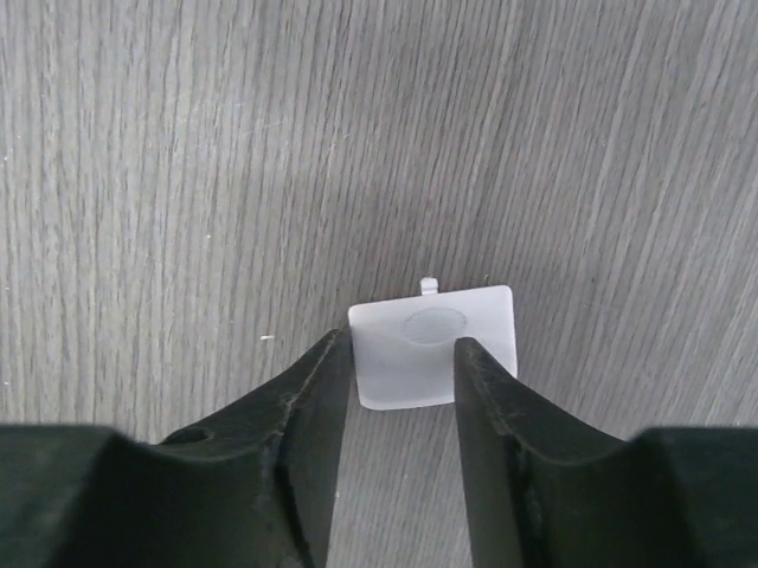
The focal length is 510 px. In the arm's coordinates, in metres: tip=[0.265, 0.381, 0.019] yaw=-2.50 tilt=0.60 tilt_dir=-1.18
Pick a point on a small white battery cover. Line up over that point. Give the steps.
Small white battery cover: pixel (435, 331)
Going straight down, the gripper lands at: (399, 343)
Gap right in the image ≈ 0.011 m
Gap up in the image ≈ 0.004 m
Image right, in the arm's axes = (cos(yaw), sin(yaw)) = (cos(-2.50), sin(-2.50)) = (-0.801, -0.598)
Image up, in the arm's axes = (-sin(yaw), cos(yaw)) = (0.598, -0.801)
Move = gap right × image right + gap up × image up = 0.011 × (-0.801, -0.598) + 0.004 × (0.598, -0.801) = (-0.006, -0.010) m
Goal = tip + move = (0.265, 0.381) + (-0.006, -0.010) = (0.259, 0.371) m
Length of the move = √((-0.006)² + (-0.010)²) = 0.012 m
Lined up to begin with (within 0.02 m)? 0.012 < 0.02, so yes
